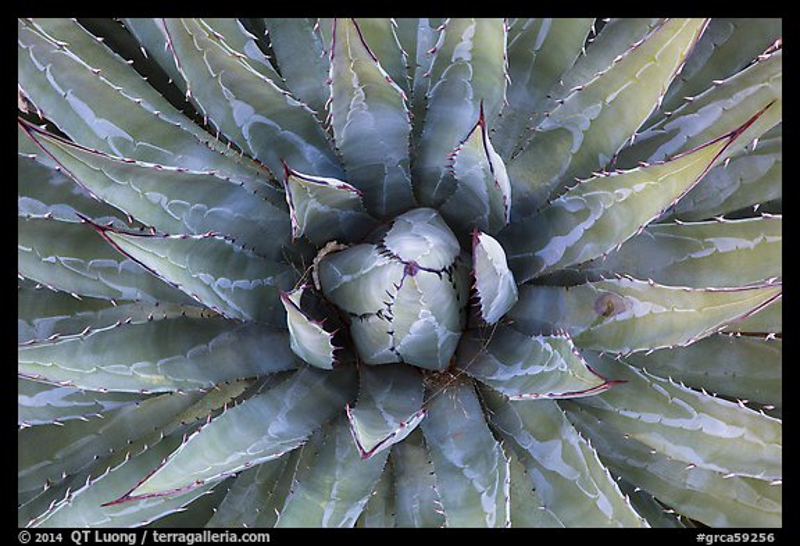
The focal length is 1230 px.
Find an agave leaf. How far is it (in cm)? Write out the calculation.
Location: (157, 356)
Edge pixels: (18, 361), (288, 348)
Size in pixels = √((288 - 18)² + (361 - 348)²) = 270 px
Physical size ≈ 16.6 cm
Depth = focal length × physical size / size in pixels = 1230 × 16.6 / 270 = 75.6 cm
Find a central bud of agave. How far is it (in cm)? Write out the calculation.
Location: (402, 291)
Edge pixels: (399, 216), (404, 361)
Size in pixels = √((404 - 399)² + (361 - 216)²) = 145 px
Physical size ≈ 8.6 cm
Depth = focal length × physical size / size in pixels = 1230 × 8.6 / 145 = 73.0 cm
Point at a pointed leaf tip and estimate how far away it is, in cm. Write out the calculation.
Location: (492, 278)
Edge pixels: (477, 229), (499, 318)
Size in pixels = √((499 - 477)² + (318 - 229)²) = 92 px
Physical size ≈ 5.2 cm
Depth = focal length × physical size / size in pixels = 1230 × 5.2 / 92 = 69.5 cm
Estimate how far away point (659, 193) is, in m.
0.706
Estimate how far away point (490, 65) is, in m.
0.743
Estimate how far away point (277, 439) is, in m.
0.732
